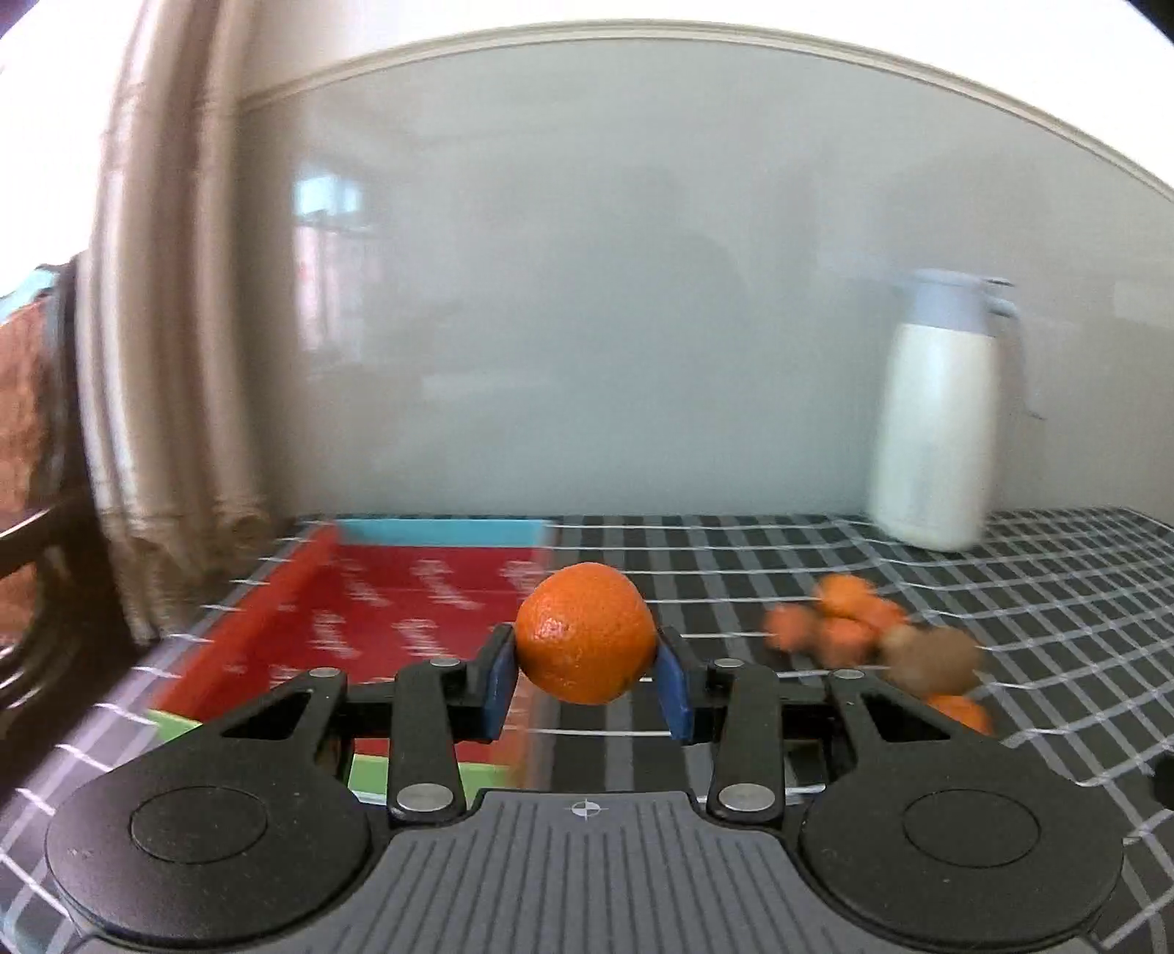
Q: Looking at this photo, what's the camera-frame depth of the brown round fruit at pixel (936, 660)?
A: Roughly 24.1 centimetres
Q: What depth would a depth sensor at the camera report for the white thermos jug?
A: Roughly 42.3 centimetres
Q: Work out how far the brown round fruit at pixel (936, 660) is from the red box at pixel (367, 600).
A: Roughly 37.1 centimetres
